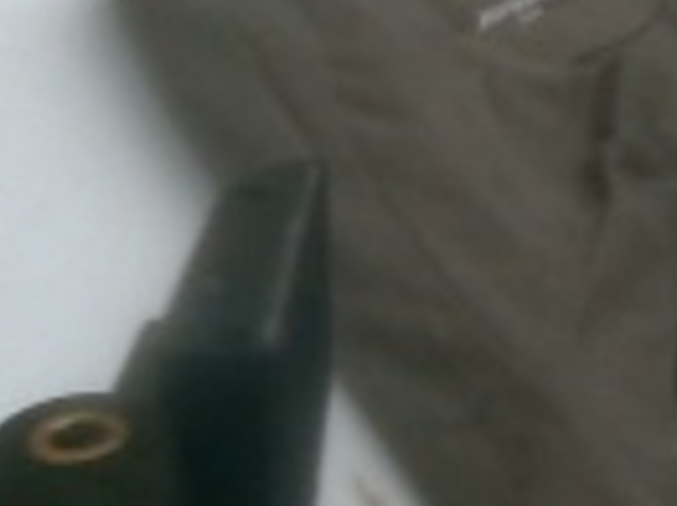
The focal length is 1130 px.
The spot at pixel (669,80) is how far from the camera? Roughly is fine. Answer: 262 mm
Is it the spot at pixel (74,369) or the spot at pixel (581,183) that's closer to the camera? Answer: the spot at pixel (74,369)
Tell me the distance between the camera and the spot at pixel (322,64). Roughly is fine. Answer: 234 mm
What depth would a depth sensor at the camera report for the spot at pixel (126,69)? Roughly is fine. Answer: 242 mm
